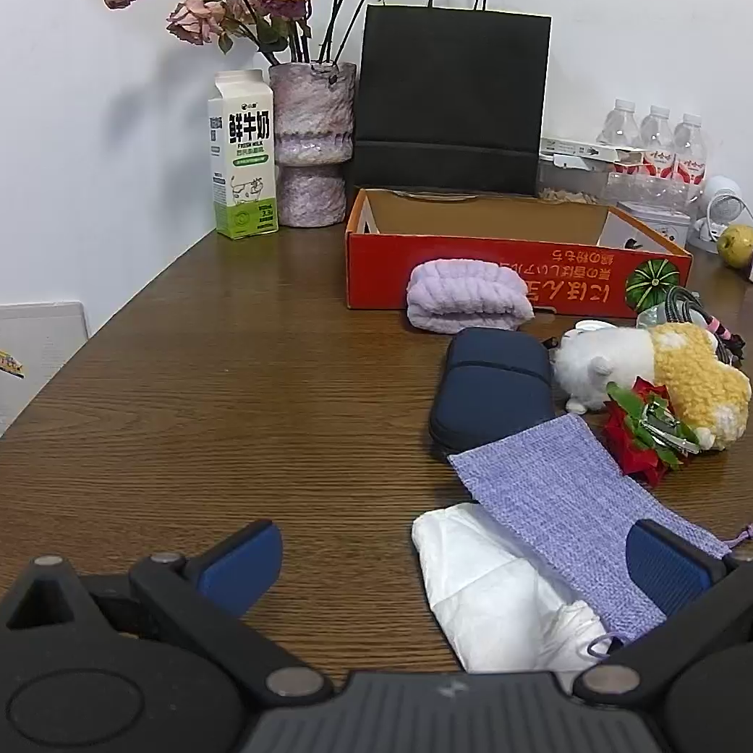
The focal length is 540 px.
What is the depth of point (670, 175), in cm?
77.7
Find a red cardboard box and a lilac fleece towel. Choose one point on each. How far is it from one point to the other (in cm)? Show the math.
Red cardboard box: at (378, 260), depth: about 45.2 cm
Lilac fleece towel: at (451, 295), depth: about 42.1 cm
Difference across the image: about 7.3 cm
Depth difference = 45.2 - 42.1 = 3.1 cm
Straight-line distance = sqrt(difference across the image^2 + depth difference^2) = sqrt(7.3^2 + 3.1^2) = 7.9 cm
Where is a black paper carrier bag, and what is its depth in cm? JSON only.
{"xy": [451, 90], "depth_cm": 64.8}
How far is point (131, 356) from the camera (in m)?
0.384
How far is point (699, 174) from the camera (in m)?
0.775
